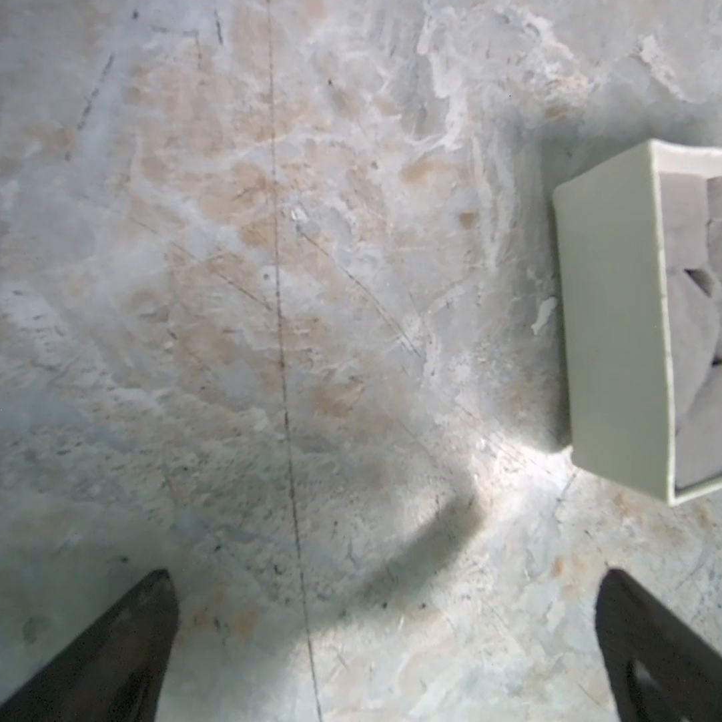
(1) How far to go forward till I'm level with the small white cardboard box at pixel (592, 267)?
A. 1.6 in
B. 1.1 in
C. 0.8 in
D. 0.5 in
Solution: A
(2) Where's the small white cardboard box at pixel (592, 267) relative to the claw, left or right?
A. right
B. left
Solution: A
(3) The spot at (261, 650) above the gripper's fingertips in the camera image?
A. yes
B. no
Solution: B
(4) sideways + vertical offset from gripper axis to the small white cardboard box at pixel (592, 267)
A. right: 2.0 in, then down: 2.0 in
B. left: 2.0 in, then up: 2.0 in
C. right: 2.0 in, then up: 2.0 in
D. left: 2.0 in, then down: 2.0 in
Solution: C
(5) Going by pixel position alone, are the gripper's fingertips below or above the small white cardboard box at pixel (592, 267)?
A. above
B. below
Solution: B
